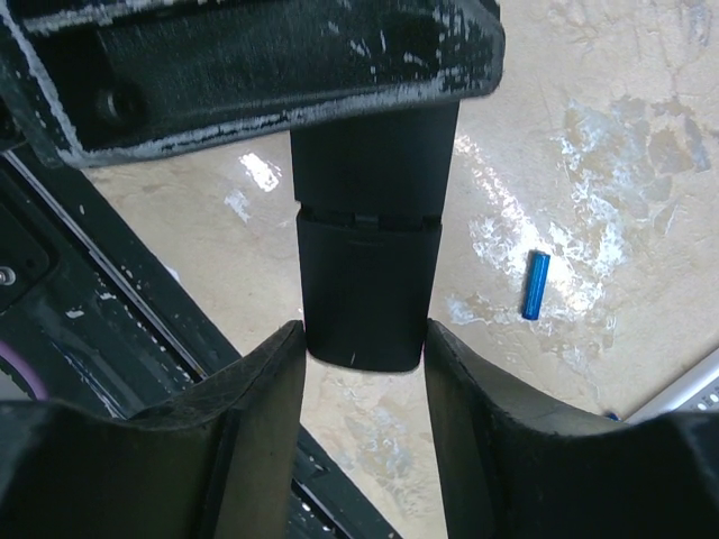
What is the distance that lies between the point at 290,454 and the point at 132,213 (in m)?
0.238

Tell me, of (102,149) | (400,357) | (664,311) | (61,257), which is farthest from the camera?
(61,257)

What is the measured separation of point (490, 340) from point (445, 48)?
240mm

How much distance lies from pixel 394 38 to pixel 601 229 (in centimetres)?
23.9

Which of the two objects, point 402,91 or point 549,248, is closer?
point 402,91

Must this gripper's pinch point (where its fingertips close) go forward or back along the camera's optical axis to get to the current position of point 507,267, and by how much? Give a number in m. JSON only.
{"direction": "forward", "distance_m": 0.133}

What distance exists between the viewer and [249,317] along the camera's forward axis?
11.98 inches

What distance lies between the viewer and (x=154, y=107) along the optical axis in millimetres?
85

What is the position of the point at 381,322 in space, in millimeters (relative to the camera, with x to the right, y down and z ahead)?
(4, 14, 131)

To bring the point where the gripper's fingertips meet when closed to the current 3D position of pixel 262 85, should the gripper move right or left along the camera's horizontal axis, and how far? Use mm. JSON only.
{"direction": "left", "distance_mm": 19}

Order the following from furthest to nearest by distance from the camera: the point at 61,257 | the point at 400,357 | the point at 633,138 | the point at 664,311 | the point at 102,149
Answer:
1. the point at 61,257
2. the point at 664,311
3. the point at 633,138
4. the point at 400,357
5. the point at 102,149

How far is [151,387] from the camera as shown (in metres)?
0.319

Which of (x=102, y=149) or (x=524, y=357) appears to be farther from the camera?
(x=524, y=357)

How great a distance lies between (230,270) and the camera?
0.976ft

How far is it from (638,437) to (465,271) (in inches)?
9.90

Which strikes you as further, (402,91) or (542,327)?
(542,327)

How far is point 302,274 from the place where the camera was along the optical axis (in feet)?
0.422

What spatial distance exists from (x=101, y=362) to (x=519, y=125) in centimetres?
32.5

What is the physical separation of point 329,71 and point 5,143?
0.060 metres

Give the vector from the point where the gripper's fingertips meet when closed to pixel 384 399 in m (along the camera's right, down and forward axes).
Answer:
(0.013, 0.068, 0.161)

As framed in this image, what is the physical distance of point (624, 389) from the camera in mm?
294

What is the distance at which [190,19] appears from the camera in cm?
7.7

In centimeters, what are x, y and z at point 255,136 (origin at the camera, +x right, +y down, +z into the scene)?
(-2.2, -2.7, 8.5)

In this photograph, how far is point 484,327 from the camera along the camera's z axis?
11.51 inches

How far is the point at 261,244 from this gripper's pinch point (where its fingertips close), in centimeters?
16.3

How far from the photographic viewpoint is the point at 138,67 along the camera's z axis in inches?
3.23

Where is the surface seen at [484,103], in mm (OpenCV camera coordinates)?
(69, -102, 261)
